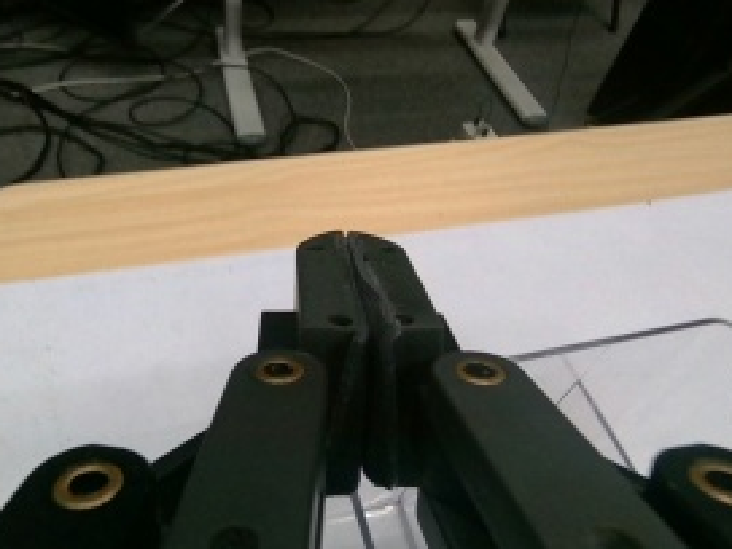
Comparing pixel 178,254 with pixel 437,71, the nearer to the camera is pixel 178,254.
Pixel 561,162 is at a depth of 42.8 centimeters.
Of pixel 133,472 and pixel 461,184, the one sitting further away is pixel 461,184.
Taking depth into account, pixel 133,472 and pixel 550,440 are 4.5 centimeters apart.
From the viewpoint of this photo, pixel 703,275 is 34.5 centimeters away.
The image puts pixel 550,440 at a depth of 6.5 centimeters.
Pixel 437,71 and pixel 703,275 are 144.8 centimeters apart.
